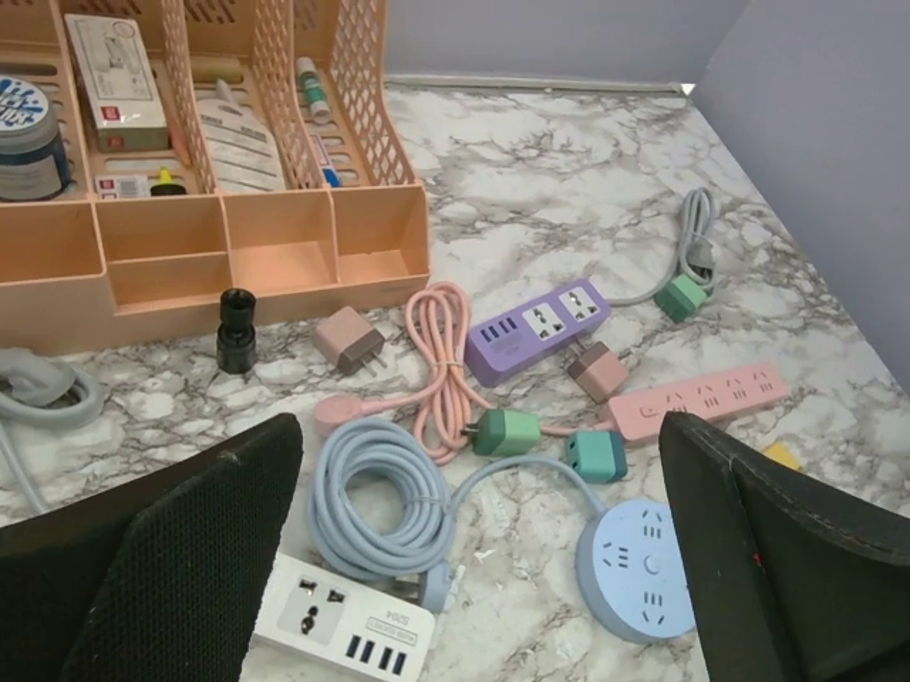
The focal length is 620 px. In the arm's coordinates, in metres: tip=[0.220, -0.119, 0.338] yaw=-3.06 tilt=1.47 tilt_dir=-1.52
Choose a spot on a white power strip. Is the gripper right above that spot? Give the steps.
White power strip: pixel (330, 618)
Going straight down, the gripper lands at: (321, 628)
Gap right in the picture: about 0.005 m
Gap up in the picture: about 0.007 m
Picture right, in the arm's axes = (cos(yaw), sin(yaw)) = (cos(-3.06), sin(-3.06)) = (-0.997, -0.082)
Picture up, in the arm's axes = (-sin(yaw), cos(yaw)) = (0.082, -0.997)
Move = gap right * picture right + gap up * picture up = 0.005 * (-0.997, -0.082) + 0.007 * (0.082, -0.997) = (-0.004, -0.007) m
Goal = tip + move = (0.220, -0.119) + (-0.004, -0.007) = (0.216, -0.126) m
Distance to move = sqrt((-0.004)^2 + (-0.007)^2) = 0.008 m
Lined up (within 0.02 m)? 0.008 < 0.02, so yes
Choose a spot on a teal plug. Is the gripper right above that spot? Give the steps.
Teal plug: pixel (595, 453)
Going straight down, the gripper lands at: (321, 628)
Gap right in the picture: about 0.205 m
Gap up in the picture: about 0.152 m
Picture right, in the arm's axes = (cos(yaw), sin(yaw)) = (cos(-3.06), sin(-3.06)) = (-0.997, -0.082)
Picture up, in the arm's axes = (-sin(yaw), cos(yaw)) = (0.082, -0.997)
Move = gap right * picture right + gap up * picture up = 0.205 * (-0.997, -0.082) + 0.152 * (0.082, -0.997) = (-0.192, -0.168) m
Goal = tip + move = (0.220, -0.119) + (-0.192, -0.168) = (0.028, -0.287) m
Distance to move = sqrt((-0.192)^2 + (-0.168)^2) = 0.255 m
Lined up (within 0.02 m)? 0.255 >= 0.02, so no
